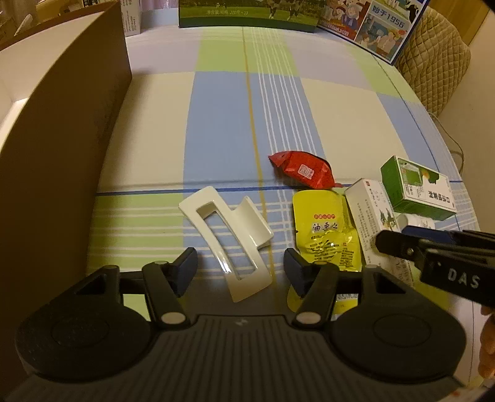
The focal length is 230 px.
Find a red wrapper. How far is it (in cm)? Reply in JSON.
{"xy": [306, 168], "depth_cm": 18.4}
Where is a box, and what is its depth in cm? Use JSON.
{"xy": [418, 190], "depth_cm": 19.5}
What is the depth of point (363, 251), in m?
0.176
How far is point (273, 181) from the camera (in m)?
0.210
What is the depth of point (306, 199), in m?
0.180
